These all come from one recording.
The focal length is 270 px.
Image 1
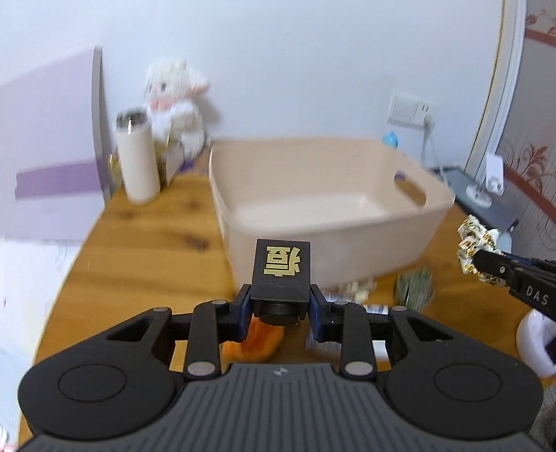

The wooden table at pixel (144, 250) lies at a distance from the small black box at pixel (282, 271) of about 10.9 inches.
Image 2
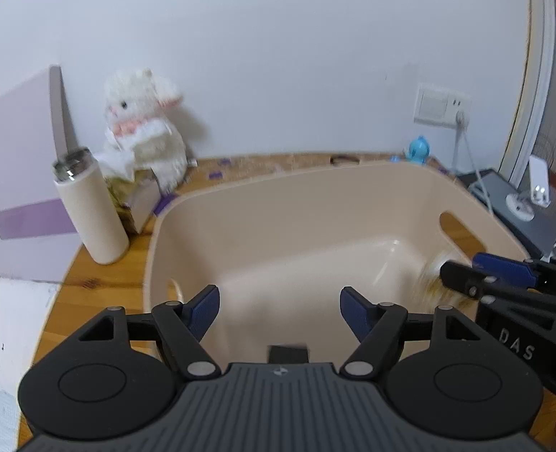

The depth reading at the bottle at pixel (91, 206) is 10.4 inches.
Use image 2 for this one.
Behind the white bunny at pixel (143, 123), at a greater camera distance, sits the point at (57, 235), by 4.2 inches.
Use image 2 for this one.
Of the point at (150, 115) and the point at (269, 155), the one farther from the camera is the point at (269, 155).
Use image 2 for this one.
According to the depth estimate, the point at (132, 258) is 12.8 inches from the camera.
